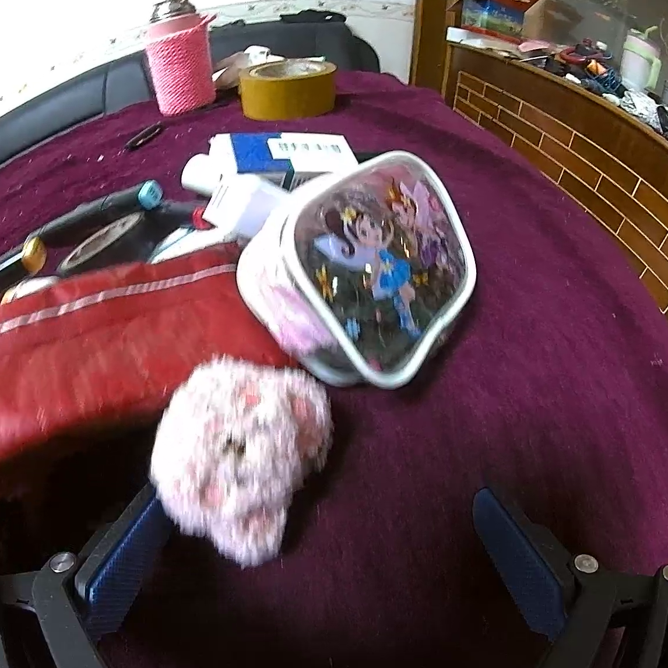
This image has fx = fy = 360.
the pink fluffy toy width, estimated: 4.6 cm
estimated depth of the wooden counter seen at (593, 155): 49.9 cm
camera range to the cartoon pouch: 11.7 cm
Euclidean distance the wooden counter to the pink fluffy toy seen at (243, 458): 90.2 cm
